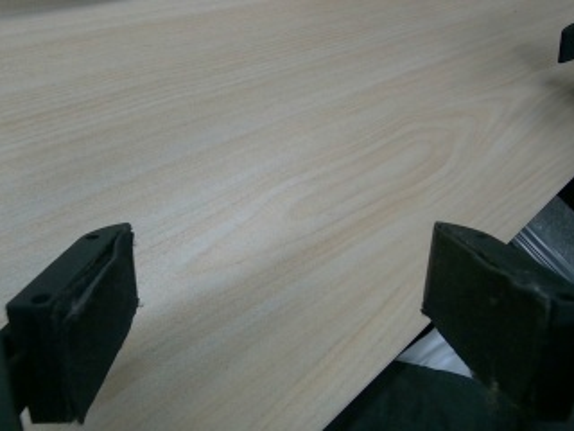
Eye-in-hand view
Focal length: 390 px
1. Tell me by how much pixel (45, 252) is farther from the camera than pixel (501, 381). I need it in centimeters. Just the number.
4.4
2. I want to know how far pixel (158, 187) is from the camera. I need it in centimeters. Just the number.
14.6
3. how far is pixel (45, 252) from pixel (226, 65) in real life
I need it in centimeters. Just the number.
12.7
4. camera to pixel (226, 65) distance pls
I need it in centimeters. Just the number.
19.7
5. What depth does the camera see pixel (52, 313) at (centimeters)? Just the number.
5.7
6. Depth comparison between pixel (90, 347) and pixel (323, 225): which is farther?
pixel (323, 225)
